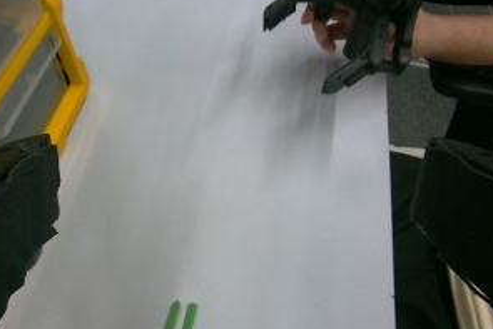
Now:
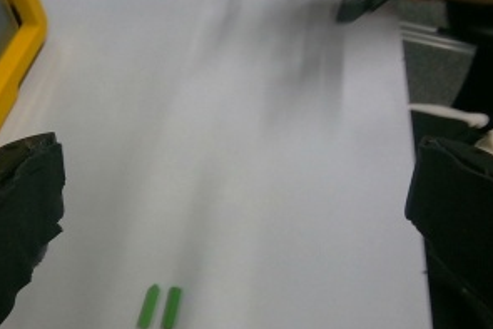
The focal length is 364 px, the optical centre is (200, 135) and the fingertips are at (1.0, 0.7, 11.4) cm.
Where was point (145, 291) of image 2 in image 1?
[169, 306]
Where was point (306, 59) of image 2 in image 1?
[303, 111]
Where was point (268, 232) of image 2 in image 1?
[267, 261]
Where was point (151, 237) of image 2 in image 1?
[173, 263]
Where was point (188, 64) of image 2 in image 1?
[204, 114]
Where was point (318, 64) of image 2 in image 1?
[313, 116]
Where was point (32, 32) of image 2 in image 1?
[79, 90]
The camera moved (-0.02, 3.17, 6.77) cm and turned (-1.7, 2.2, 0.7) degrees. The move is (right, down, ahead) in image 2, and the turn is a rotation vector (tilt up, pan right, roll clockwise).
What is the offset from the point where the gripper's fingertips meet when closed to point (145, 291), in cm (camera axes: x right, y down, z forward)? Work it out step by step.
Same point in image 1: (169, 306)
Lens distortion: small
With the camera's turn undone = (169, 306) rotated by (1.7, -2.2, -0.7) degrees = (157, 294)
Disparity in x = 157 − 145 = 12 px
Pixels from centre = 157 − 200 = -43 px
Depth = (focal length × move right − pixels from centre × move ahead) ÷ disparity = (364 × (-0.02) − (-43) × 6.77) ÷ 12 = (-7.28 − (-291.11)) ÷ 12 = 283.83 ÷ 12 = 23.7 cm
Right of the camera = (x − centre x) × depth ÷ focal length = (145 − 200) × 23.7 ÷ 364 = -3.6 cm
Down from the camera = (y − centre y) × depth ÷ focal length = (291 − 135) × 23.7 ÷ 364 = 10.2 cm
Offset = (right, down, depth) − fingertips = (-3.6, 10.2, 23.7) − (1.0, 0.7, 11.4) = (-4.6, 9.5, 12.3) cm
Between the fingers? no
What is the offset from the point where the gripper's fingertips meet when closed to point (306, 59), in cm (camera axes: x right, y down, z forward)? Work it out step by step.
Same point in image 1: (303, 111)
Lens distortion: small
With the camera's turn undone = (303, 111) rotated by (1.7, -2.2, -0.7) degrees = (288, 99)
Disparity in y = 99 − 59 = 40 px
Pixels from centre = 99 − 135 = -36 px
Depth = (focal length × move down − pixels from centre × move ahead) ÷ disparity = (364 × 3.17 − (-36) × 6.77) ÷ 40 = (1153.88 − (-243.72)) ÷ 40 = 1397.6 ÷ 40 = 34.9 cm
Right of the camera = (x − centre x) × depth ÷ focal length = (306 − 200) × 34.9 ÷ 364 = 10.2 cm
Down from the camera = (y − centre y) × depth ÷ focal length = (59 − 135) × 34.9 ÷ 364 = -7.3 cm
Offset = (right, down, depth) − fingertips = (10.2, -7.3, 34.9) − (1.0, 0.7, 11.4) = (9.2, -8.0, 23.5) cm
Between the fingers? no
